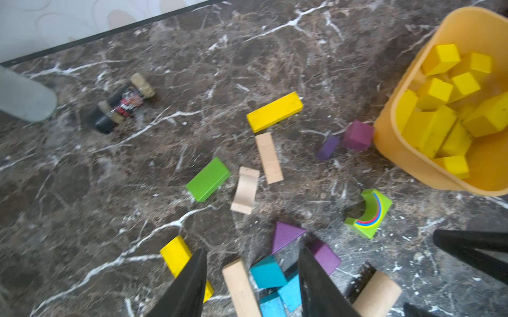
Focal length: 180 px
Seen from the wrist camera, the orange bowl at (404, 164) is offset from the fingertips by 21.9 cm to the right.
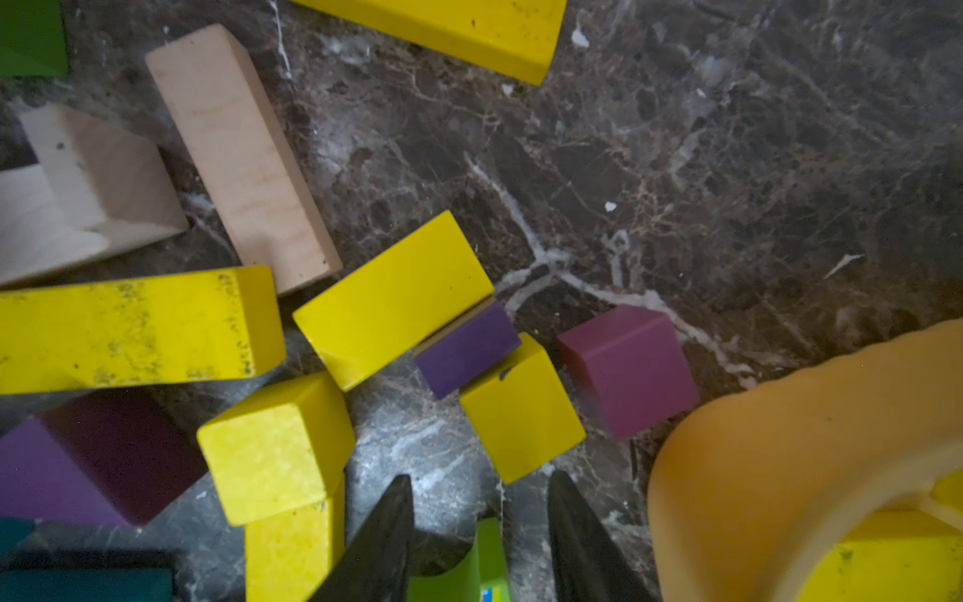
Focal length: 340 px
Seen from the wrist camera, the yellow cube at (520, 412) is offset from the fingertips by 1.2 cm to the right.
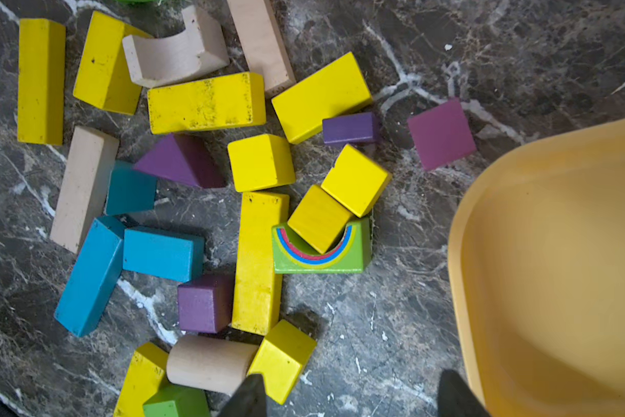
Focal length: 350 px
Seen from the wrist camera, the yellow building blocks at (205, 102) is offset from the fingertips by 9.8 cm to the left.
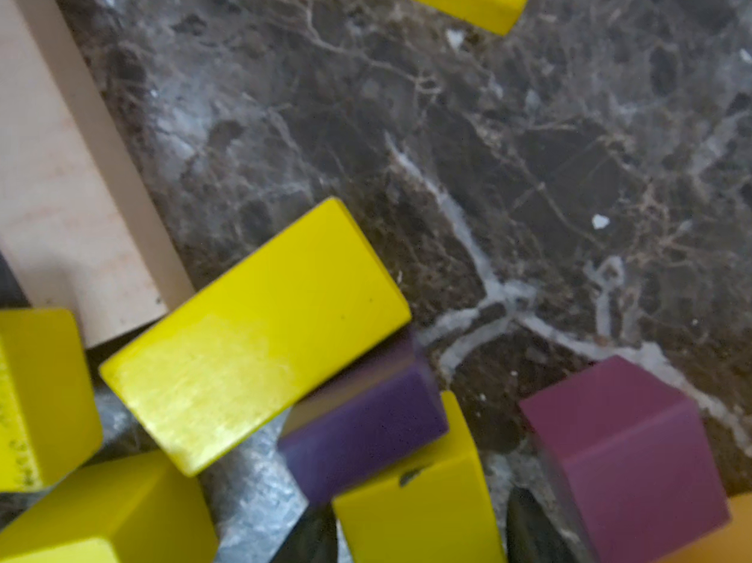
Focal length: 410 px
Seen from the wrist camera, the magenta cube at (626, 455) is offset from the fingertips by 4.1 cm to the right.
